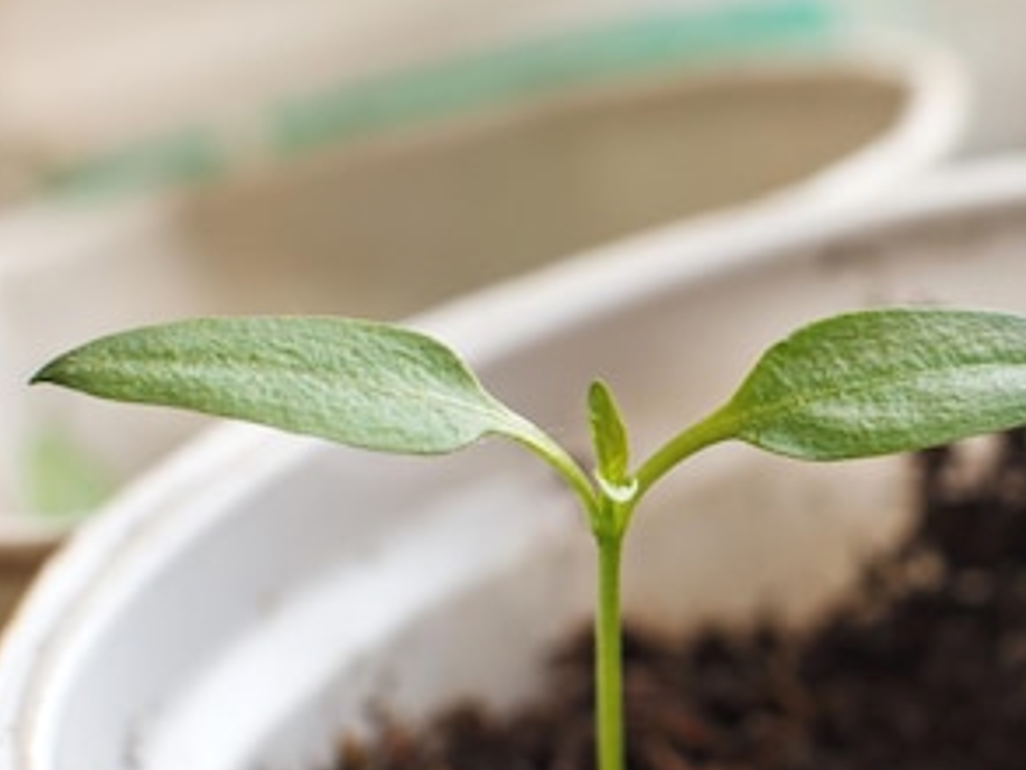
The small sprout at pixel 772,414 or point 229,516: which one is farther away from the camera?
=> point 229,516
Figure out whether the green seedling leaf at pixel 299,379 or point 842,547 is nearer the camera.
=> the green seedling leaf at pixel 299,379
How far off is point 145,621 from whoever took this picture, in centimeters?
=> 16.9 centimeters
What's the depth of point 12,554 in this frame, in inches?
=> 7.5 inches
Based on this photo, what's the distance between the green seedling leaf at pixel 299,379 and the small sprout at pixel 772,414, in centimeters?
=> 2.0 centimeters
